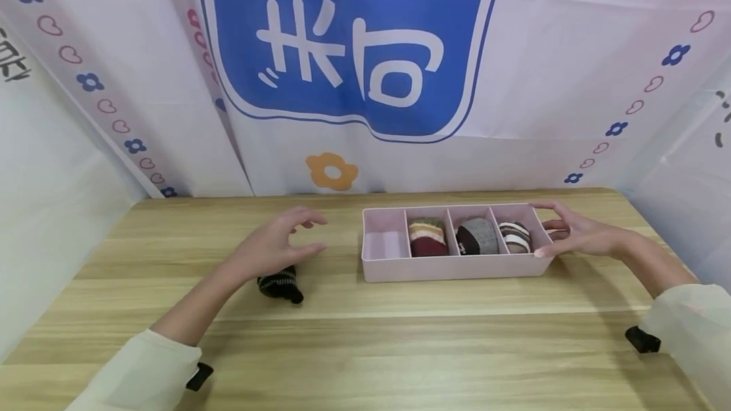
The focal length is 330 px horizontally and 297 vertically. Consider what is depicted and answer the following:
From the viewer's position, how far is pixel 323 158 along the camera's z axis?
24.53 inches

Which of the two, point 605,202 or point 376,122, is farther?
point 605,202

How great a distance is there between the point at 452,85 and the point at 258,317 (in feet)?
1.54

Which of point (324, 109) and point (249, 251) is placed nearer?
point (249, 251)

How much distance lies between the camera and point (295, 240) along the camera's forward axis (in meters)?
0.57

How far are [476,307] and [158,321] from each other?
15.55 inches

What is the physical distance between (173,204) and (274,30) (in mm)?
437

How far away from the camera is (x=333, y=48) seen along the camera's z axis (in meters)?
0.46

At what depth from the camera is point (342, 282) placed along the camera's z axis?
0.52 m

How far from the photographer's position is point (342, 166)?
0.63m

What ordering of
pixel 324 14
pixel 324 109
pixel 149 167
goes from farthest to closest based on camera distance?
pixel 149 167
pixel 324 109
pixel 324 14

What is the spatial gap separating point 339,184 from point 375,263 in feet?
0.78

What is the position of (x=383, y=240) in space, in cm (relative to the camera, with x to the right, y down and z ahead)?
(3.2, 6.9, 57.7)

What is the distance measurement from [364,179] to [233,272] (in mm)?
348

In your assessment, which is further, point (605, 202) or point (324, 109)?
point (605, 202)

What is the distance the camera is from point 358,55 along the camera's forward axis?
1.428ft

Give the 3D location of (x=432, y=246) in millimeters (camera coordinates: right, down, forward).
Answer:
(110, 74, 521)

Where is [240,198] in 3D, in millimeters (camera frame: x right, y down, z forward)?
(-255, -16, 686)

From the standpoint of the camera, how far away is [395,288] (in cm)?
50.5

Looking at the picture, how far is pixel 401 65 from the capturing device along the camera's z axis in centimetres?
44.7

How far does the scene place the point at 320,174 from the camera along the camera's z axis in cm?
65.2

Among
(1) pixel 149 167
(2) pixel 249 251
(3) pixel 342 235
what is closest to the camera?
(2) pixel 249 251

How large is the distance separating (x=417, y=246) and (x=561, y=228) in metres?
0.25
